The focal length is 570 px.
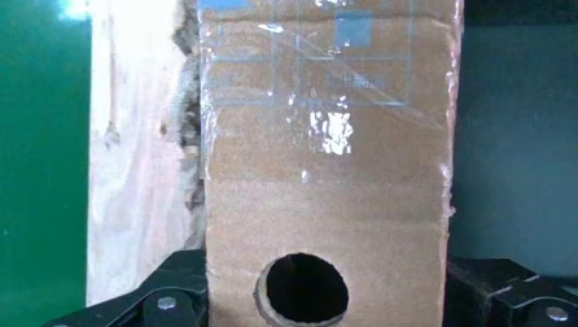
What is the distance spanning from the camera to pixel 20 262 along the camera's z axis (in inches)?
16.93

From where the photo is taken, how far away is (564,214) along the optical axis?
1.127ft

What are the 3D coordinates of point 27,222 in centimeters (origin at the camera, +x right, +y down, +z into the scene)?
(-20.2, 4.6, 42.8)

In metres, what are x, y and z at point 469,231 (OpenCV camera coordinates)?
(0.114, 0.044, 0.356)

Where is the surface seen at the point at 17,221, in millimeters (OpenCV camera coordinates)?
(-211, 45, 430)

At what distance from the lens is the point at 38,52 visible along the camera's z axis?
0.423 m

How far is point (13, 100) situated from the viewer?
430 mm

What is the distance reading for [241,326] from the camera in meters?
0.129

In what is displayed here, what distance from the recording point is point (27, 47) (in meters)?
0.425

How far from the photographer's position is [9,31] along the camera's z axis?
0.429m

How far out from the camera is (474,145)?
1.166 feet

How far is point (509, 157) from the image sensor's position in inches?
13.81
